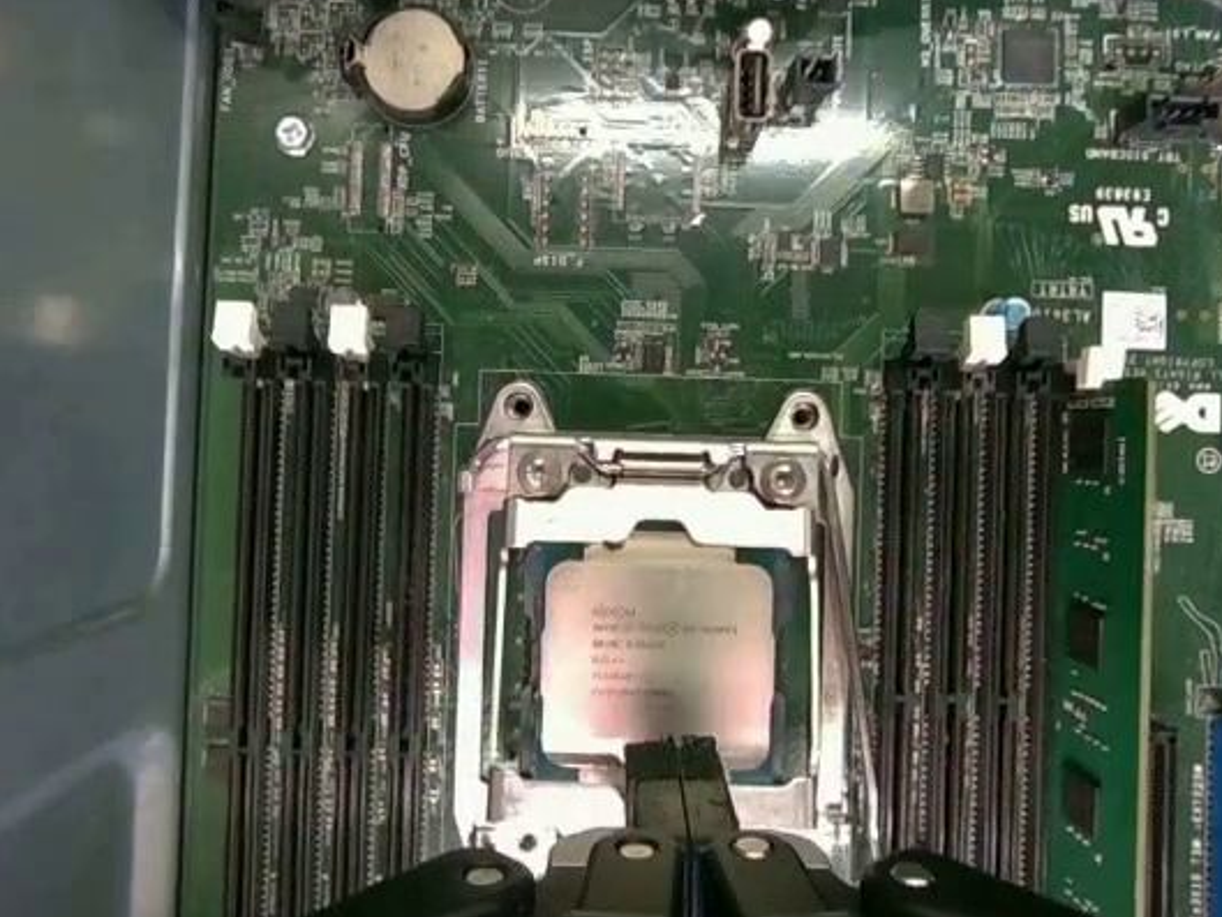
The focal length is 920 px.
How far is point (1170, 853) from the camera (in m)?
0.176
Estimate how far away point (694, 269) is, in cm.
18.1
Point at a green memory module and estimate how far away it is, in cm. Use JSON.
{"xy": [1100, 629], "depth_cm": 15.8}
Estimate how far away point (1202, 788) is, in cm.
18.0
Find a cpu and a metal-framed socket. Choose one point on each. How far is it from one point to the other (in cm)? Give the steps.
Cpu: at (659, 652), depth ≈ 17.1 cm
Metal-framed socket: at (495, 629), depth ≈ 17.6 cm
Offset in the image plane ≈ 3.1 cm
Depth offset = 17.6 - 17.1 = 0.5 cm
Straight-line distance = sqrt(offset in the image plane^2 + depth offset^2) = sqrt(3.1^2 + 0.5^2) = 3.1 cm
